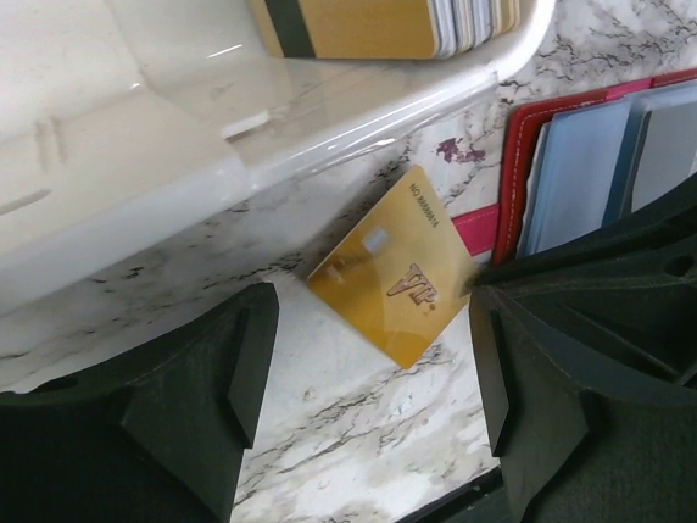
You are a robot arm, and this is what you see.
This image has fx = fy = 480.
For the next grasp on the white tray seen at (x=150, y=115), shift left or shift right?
Left.
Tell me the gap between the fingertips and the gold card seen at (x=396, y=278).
3 centimeters.
